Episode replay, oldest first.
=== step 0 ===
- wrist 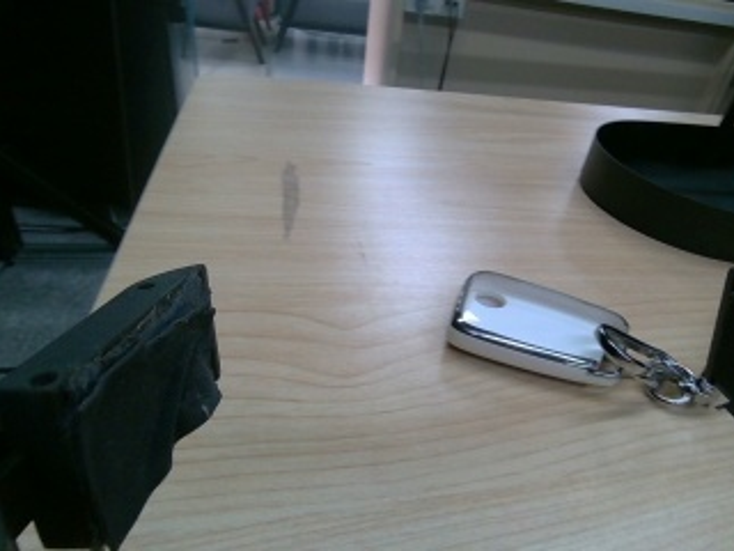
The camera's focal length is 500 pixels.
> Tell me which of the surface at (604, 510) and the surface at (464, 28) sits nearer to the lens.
The surface at (604, 510)
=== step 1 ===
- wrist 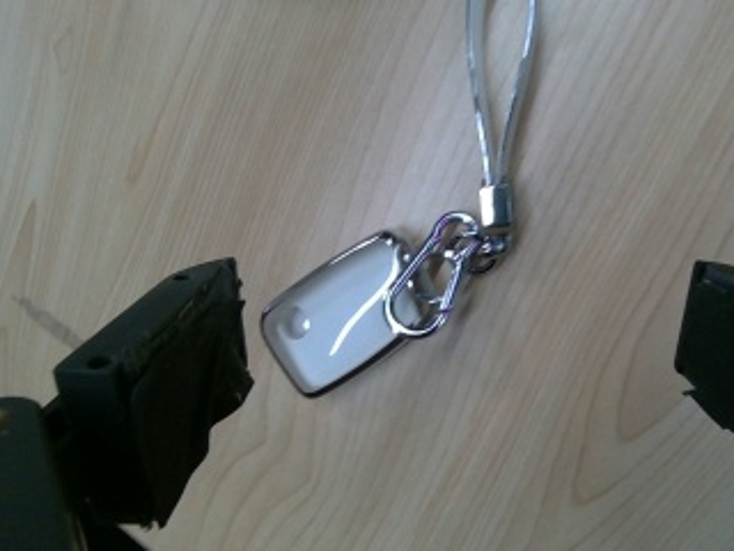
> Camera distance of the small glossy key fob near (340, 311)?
About 0.181m
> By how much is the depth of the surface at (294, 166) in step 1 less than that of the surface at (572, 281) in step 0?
0.040m
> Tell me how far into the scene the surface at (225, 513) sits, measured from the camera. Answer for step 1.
About 0.233m
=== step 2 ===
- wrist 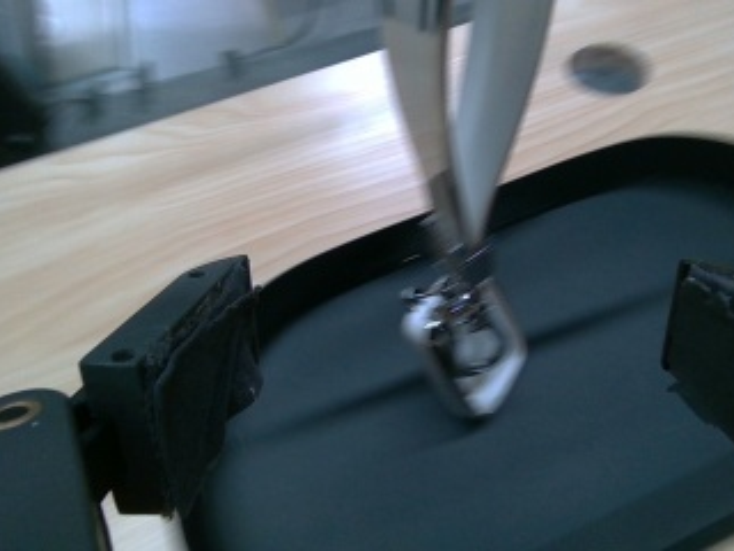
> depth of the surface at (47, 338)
About 0.251m
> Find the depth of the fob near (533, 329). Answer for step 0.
About 0.183m
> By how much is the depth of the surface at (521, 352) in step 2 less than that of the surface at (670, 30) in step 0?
1.319m
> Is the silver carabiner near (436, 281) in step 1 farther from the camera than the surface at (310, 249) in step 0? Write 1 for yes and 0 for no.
0
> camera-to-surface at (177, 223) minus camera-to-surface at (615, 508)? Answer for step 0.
About 0.105m
